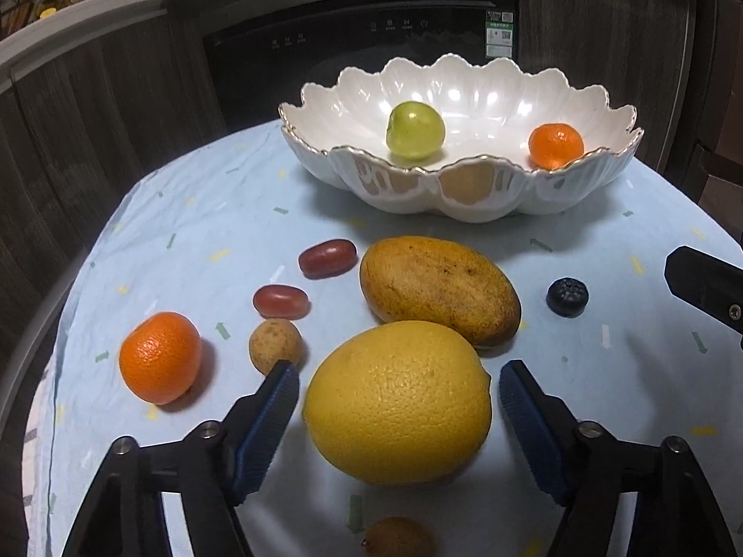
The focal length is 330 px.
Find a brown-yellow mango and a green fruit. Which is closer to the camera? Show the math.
Brown-yellow mango: pixel (439, 289), depth ≈ 13.2 cm
Green fruit: pixel (415, 130), depth ≈ 22.6 cm
Compare the depths: 13.2 < 22.6
Closer to the camera: brown-yellow mango
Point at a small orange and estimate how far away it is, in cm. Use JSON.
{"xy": [555, 146], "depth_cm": 21.0}
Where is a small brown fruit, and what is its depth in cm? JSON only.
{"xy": [275, 345], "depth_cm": 12.9}
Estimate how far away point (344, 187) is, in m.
0.21
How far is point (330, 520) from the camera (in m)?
0.09
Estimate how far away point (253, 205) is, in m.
0.24
